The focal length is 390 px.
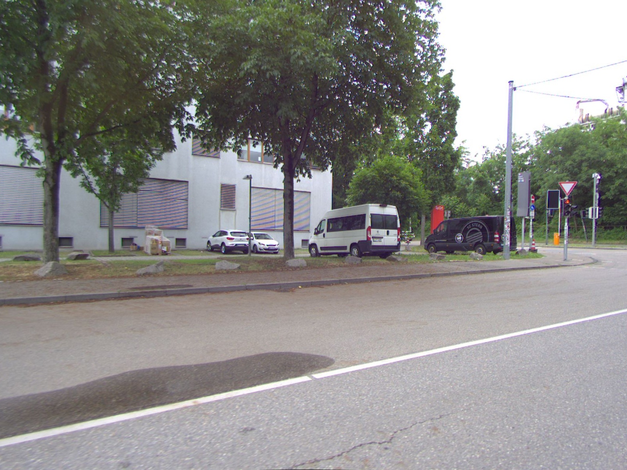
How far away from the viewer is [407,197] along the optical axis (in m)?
20.5

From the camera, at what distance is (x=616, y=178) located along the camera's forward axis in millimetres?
38839

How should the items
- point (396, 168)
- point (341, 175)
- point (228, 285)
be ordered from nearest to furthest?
point (228, 285)
point (396, 168)
point (341, 175)

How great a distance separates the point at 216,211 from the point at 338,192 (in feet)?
56.4

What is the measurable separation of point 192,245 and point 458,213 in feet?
141

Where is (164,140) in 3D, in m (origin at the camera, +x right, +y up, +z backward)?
(-5.18, 3.18, -13.42)

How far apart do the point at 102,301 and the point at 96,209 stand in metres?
21.0

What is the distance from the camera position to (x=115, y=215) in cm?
2608

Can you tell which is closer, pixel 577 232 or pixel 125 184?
pixel 125 184

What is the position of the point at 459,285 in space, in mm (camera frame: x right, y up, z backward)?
(4029, -1350, -10705)

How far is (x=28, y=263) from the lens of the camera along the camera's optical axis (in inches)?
418

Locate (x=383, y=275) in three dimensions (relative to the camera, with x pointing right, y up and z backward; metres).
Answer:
(2.28, -1.27, -12.55)

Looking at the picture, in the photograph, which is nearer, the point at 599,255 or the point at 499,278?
the point at 499,278

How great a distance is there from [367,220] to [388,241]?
1.61 metres

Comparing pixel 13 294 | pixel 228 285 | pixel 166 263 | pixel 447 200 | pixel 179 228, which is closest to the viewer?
pixel 13 294

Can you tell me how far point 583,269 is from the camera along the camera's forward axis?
1552 cm

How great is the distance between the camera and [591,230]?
139 feet

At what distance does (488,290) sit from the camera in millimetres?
10031

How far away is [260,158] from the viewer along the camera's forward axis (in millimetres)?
32003

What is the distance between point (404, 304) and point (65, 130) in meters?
12.6

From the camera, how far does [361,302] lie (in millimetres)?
8036

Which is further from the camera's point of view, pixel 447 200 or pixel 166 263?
pixel 447 200

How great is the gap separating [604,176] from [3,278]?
51.8 metres
